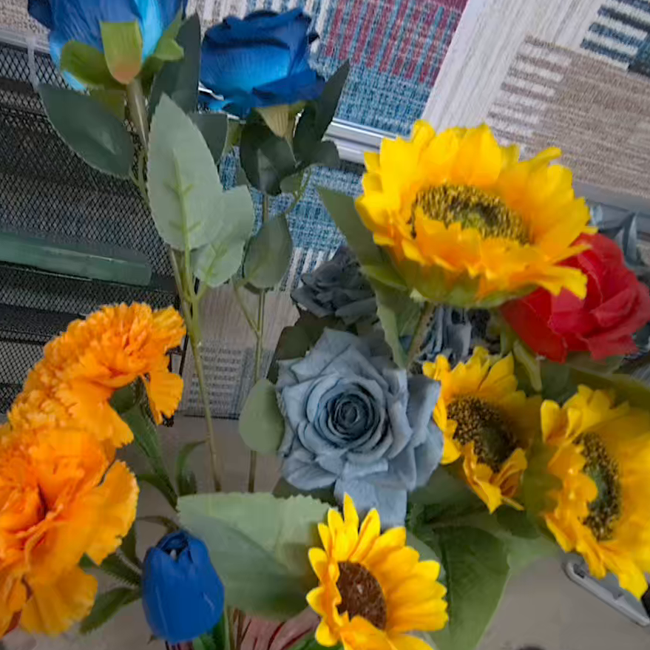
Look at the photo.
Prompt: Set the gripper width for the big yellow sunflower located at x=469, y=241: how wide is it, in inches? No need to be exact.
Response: 3 inches

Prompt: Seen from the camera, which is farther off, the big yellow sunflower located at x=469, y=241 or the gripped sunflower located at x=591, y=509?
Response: the gripped sunflower

